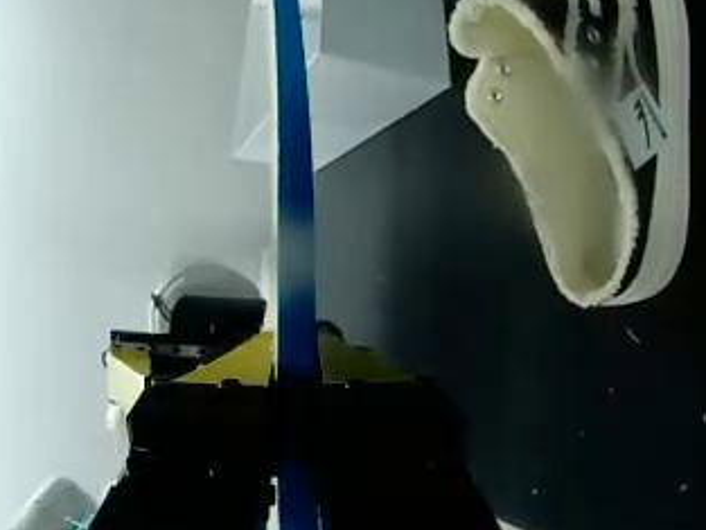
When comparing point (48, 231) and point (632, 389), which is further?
point (48, 231)

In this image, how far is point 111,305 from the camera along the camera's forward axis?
54.29 inches

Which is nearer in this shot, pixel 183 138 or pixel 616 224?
pixel 616 224

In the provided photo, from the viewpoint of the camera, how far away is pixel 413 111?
50.1 cm

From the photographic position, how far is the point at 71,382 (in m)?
1.328

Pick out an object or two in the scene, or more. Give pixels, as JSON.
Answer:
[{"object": "shoe", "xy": [589, 138]}]

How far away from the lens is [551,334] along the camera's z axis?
0.316 metres

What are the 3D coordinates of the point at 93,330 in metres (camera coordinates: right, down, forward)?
(-0.810, 0.242, 1.359)

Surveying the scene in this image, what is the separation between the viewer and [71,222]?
132.1 centimetres

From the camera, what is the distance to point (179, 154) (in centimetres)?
145.7

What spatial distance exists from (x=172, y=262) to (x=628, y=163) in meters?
1.451

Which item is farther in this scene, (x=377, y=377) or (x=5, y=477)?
(x=5, y=477)

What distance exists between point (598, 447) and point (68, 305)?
4.876 feet

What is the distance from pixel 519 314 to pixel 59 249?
4.656 feet

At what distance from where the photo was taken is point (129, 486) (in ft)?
0.217

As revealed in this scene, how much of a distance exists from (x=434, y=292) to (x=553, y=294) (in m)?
0.151

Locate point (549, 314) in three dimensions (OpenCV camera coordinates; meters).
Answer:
(0.139, 0.040, 0.319)

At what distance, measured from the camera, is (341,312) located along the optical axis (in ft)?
2.135
